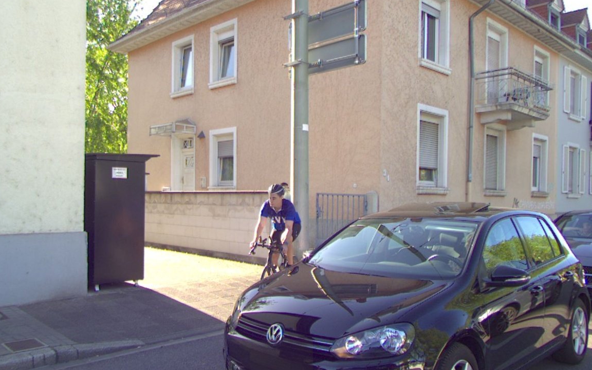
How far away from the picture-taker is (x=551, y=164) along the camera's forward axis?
2154cm

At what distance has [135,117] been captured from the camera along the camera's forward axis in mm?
19804

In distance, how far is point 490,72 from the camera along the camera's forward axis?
17.0 m

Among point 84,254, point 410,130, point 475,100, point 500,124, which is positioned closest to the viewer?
point 84,254

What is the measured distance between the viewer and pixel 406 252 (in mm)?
5565

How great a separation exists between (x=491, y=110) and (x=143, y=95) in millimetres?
12220

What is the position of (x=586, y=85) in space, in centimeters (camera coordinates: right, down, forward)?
(1244, -415, 2477)

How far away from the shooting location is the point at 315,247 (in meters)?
4.87

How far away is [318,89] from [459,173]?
4.91m

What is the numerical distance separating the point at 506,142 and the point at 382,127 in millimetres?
7504

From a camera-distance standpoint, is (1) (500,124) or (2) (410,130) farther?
(1) (500,124)

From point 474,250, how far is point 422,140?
10701mm

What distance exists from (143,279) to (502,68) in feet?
48.8

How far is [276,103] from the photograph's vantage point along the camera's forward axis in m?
14.9

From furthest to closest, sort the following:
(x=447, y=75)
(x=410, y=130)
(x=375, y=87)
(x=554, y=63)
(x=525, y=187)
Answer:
(x=554, y=63) → (x=525, y=187) → (x=447, y=75) → (x=410, y=130) → (x=375, y=87)

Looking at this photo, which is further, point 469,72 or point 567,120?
point 567,120

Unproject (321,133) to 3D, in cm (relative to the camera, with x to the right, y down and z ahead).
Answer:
(63, -130, 1380)

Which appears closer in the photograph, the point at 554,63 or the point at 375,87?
the point at 375,87

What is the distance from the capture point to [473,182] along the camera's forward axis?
52.9 feet

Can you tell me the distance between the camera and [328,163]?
1364 centimetres

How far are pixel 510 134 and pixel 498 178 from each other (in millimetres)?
1468

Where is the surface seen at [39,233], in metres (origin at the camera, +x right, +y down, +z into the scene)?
(-3.36, 0.62, 6.26)

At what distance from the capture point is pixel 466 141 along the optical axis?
15994 millimetres
